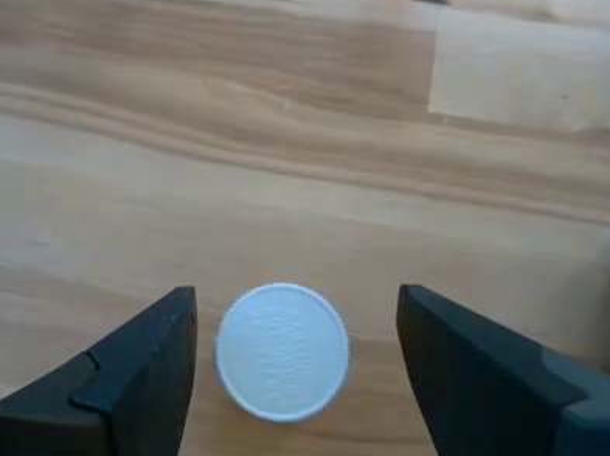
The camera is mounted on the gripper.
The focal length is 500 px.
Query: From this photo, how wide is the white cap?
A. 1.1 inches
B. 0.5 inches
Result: A
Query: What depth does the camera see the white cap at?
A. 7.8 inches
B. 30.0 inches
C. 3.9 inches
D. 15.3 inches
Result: C
